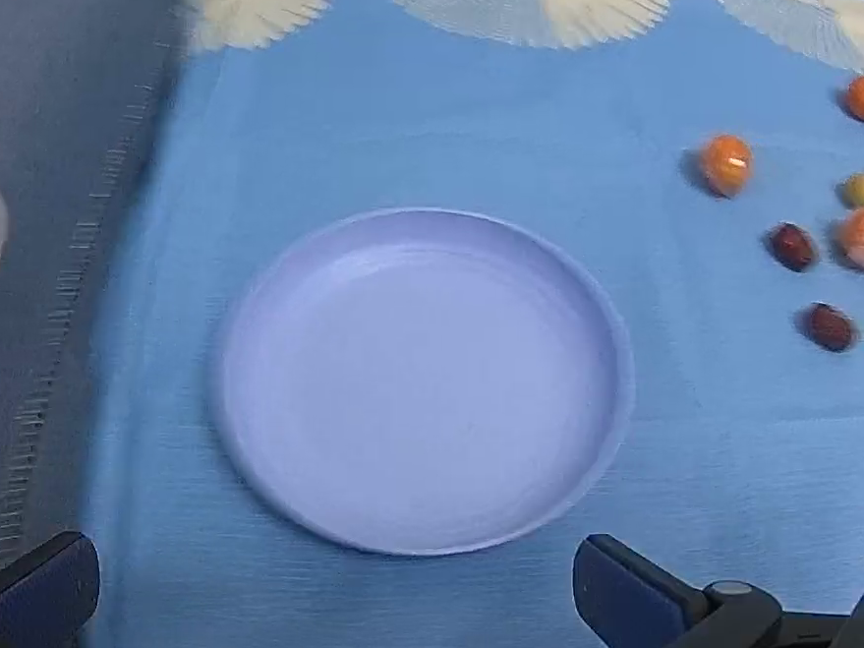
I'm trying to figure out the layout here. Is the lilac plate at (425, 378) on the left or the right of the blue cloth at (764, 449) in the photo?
left

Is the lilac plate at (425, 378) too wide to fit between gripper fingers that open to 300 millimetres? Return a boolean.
false

